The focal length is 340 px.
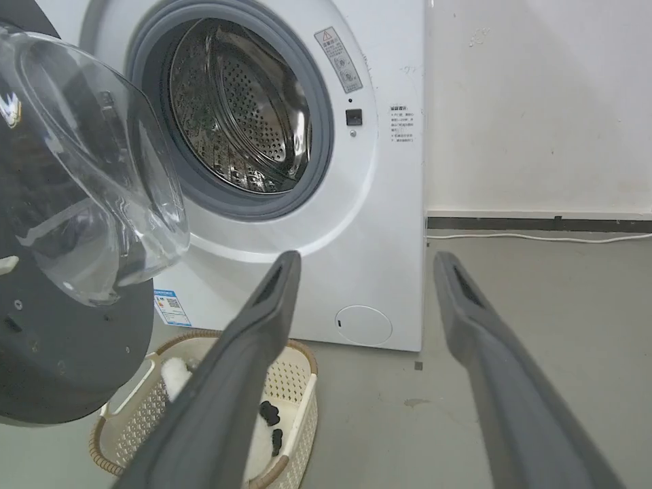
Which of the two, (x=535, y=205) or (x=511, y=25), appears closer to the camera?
(x=511, y=25)

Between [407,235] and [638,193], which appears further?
[638,193]

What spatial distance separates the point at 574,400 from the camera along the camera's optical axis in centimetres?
53.6

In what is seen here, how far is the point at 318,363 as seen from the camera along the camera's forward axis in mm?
709

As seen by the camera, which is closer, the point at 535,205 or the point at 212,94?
the point at 212,94

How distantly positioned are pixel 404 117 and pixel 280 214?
0.27m

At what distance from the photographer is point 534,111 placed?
822 mm

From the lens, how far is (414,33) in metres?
0.37

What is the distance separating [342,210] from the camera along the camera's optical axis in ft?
1.77

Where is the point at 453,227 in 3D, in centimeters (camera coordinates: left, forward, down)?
(-41.8, 106.4, -5.6)

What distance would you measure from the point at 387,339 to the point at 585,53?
2.692 feet

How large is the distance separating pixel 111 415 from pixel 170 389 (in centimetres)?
8.1

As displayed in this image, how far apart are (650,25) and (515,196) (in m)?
0.50

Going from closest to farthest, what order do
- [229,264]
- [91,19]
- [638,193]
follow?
1. [91,19]
2. [229,264]
3. [638,193]

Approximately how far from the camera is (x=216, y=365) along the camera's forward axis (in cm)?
7.6

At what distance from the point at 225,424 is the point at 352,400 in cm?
62.2

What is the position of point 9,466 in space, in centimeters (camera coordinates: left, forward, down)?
(57.3, 62.0, 40.2)

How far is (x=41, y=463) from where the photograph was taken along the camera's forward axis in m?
0.61

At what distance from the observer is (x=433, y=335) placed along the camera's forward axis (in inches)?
28.20

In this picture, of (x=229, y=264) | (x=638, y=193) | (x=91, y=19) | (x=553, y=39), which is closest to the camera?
(x=91, y=19)

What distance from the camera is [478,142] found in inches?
35.77

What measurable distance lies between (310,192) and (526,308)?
579 mm

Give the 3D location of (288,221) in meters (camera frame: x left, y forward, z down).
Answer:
(0.063, 0.587, -0.040)
